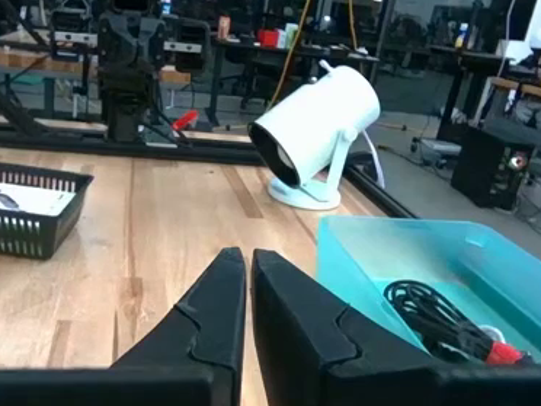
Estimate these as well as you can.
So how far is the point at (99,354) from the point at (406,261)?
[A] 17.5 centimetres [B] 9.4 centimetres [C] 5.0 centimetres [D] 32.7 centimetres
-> D
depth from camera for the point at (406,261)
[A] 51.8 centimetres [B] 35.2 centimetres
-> A
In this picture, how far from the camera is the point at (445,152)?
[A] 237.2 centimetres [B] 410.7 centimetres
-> B
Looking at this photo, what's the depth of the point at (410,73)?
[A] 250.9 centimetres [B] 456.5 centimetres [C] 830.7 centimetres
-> B
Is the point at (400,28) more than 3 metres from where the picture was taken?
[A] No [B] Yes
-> B
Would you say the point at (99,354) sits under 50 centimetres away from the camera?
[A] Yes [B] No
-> A
